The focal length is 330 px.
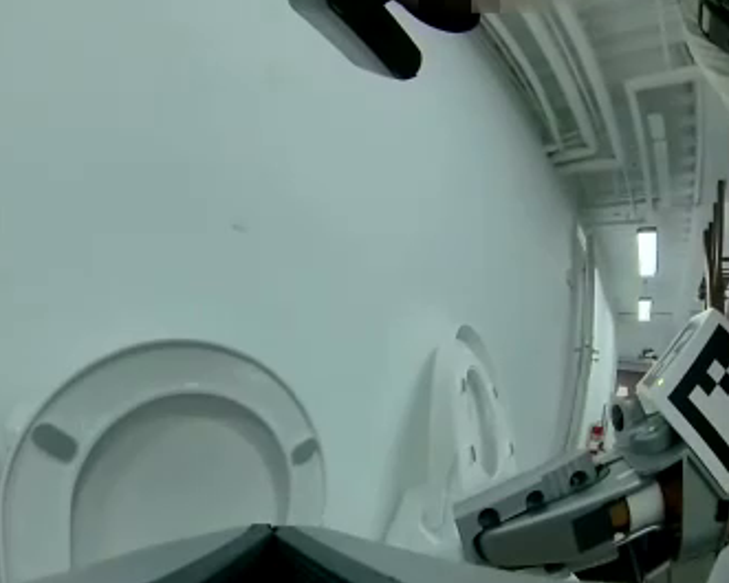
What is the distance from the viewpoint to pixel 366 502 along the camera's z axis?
774 mm

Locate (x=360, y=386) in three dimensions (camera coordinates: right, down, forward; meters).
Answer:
(-0.005, 0.220, 0.772)

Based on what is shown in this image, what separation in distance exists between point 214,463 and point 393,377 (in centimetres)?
62.5

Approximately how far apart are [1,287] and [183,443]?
35.4 cm

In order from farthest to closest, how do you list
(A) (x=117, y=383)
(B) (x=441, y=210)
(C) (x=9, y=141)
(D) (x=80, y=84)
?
(B) (x=441, y=210)
(D) (x=80, y=84)
(C) (x=9, y=141)
(A) (x=117, y=383)

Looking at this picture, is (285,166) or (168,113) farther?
(285,166)

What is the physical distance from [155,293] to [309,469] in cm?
35.3

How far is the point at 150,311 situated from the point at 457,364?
760 millimetres

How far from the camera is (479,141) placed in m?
1.40

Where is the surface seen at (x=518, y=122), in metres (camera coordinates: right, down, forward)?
(0.896, -0.967, 1.894)

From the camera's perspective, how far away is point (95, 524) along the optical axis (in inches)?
7.03

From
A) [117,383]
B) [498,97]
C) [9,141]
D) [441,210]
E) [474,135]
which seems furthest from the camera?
[498,97]

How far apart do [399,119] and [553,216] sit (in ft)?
5.60

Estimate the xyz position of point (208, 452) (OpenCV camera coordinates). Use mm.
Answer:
(-153, 161, 281)

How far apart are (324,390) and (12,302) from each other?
1.957 feet

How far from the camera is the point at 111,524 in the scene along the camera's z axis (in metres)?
0.19

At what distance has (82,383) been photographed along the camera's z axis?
201mm

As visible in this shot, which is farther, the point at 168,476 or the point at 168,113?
the point at 168,113

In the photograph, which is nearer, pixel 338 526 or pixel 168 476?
pixel 168 476

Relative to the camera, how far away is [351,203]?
0.80m

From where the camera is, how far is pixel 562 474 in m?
0.18

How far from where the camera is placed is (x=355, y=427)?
75.5cm

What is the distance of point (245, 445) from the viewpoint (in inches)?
12.32
